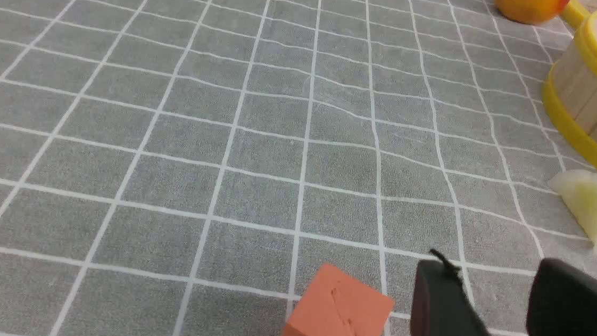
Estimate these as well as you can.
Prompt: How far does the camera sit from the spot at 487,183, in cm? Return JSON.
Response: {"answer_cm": 32.6}

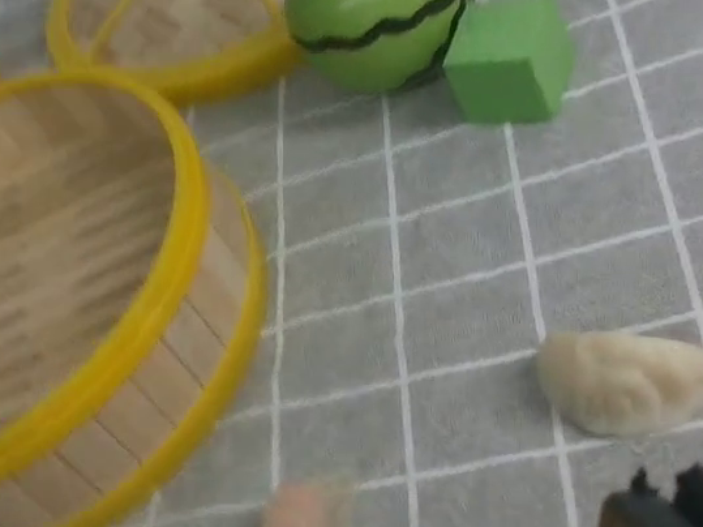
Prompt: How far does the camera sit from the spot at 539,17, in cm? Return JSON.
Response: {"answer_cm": 45.3}

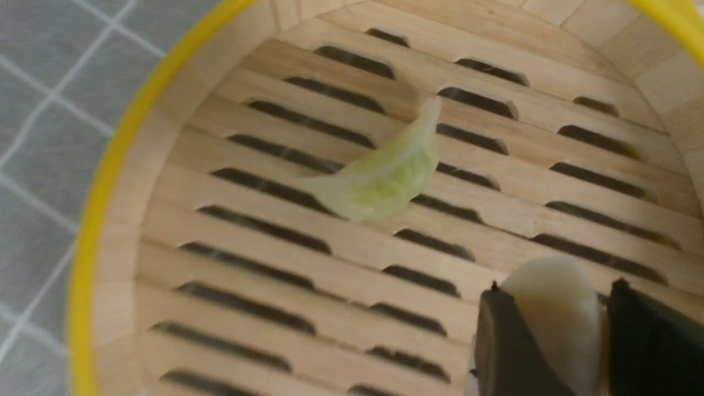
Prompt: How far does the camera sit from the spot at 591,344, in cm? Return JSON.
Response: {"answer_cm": 10.6}

